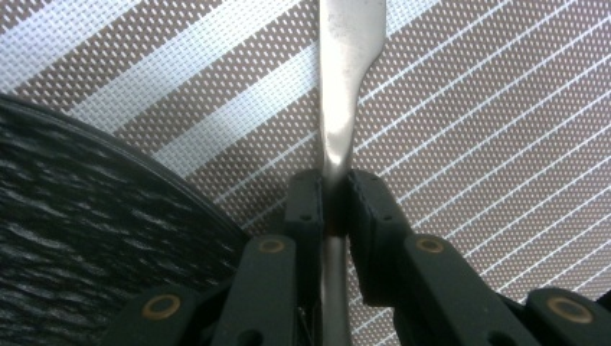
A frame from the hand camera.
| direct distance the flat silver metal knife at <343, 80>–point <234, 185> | 4.8 cm. |
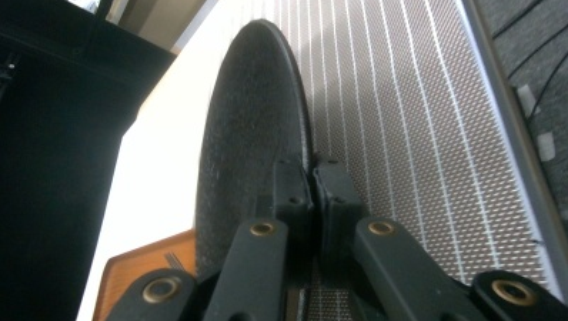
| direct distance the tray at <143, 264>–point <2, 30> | 136.7 cm. |
